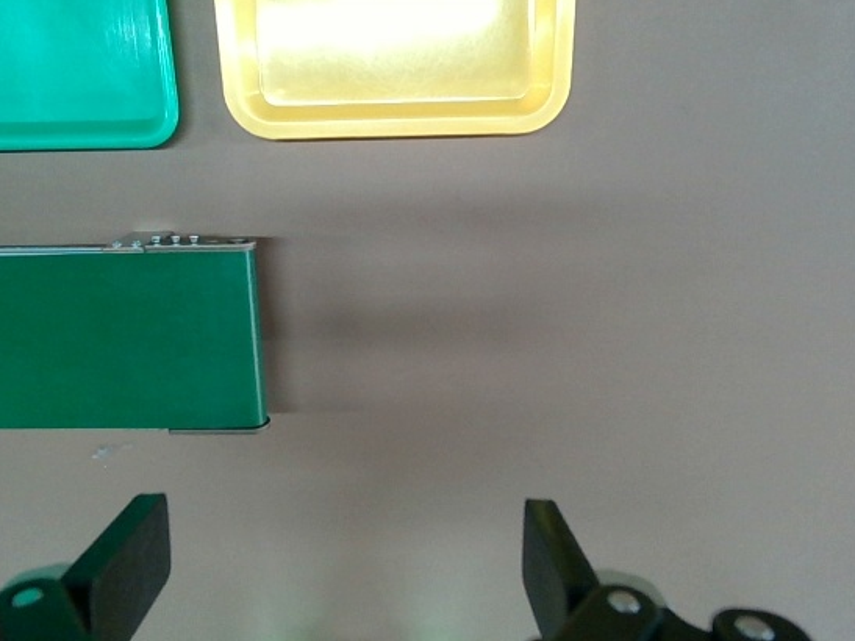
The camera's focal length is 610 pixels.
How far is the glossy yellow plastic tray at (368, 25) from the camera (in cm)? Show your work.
True size ≈ 26.5 cm
Opposite edges: (218, 27), (572, 27)
Size in the image = 572 - 218 = 354 px
Distance from the camera = focal length × true size / size in the image = 610 × 26.5 / 354 = 45.7 cm
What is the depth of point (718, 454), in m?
0.586
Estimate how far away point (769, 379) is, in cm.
56.1
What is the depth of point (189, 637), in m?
0.657
